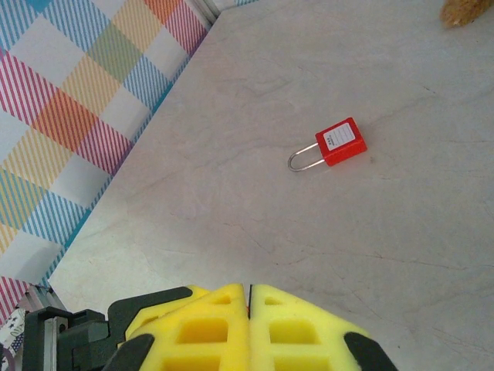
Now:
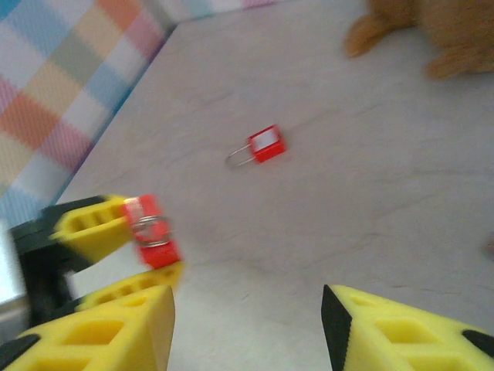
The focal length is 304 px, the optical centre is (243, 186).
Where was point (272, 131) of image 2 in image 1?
[347, 126]
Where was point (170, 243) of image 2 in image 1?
moved
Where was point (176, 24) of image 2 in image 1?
[219, 11]
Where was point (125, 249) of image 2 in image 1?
[167, 266]
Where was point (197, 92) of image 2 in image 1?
[245, 83]
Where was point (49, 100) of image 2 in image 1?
[86, 98]
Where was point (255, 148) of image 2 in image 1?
[327, 148]
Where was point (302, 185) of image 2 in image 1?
[394, 196]
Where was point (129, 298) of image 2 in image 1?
on the gripper
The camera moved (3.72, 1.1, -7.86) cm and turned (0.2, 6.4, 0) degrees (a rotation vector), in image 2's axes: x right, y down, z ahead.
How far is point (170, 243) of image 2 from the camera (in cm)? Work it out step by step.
Same point in image 1: it moved, so can't triangulate
Estimated depth ≈ 17.1 cm
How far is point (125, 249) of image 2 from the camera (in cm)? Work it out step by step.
Same point in image 1: (167, 266)
Lens distortion: small
Without the rotation = (167, 266) rotated by (-0.2, -6.4, 0) degrees = (130, 270)
Disparity in y = 270 − 249 = 21 px
Pixels from centre = 270 − 186 = 84 px
Depth = (focal length × move down − pixels from centre × move ahead) ÷ disparity = (304 × 1.1 − 84 × (-7.86)) ÷ 21 = (334.4 − (-660.24)) ÷ 21 = 994.64 ÷ 21 = 47.4 cm
